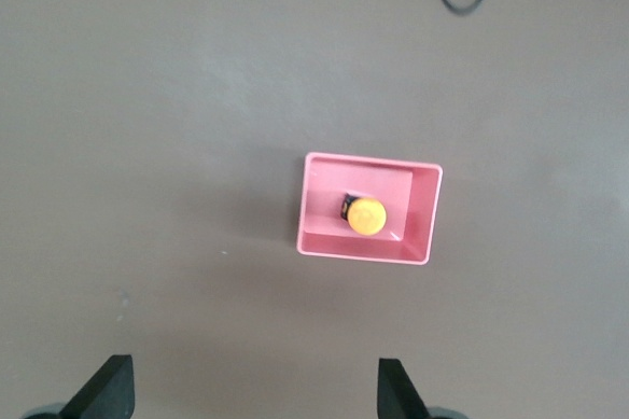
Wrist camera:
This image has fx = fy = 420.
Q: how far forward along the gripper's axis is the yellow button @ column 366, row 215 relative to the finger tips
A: Still 270 mm.
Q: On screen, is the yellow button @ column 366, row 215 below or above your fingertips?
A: In the photo, the yellow button @ column 366, row 215 is above the fingertips.
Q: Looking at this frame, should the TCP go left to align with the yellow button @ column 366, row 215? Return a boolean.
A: false
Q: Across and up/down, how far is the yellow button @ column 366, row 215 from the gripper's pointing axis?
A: The gripper should go 95 mm to the right and 30 mm up.
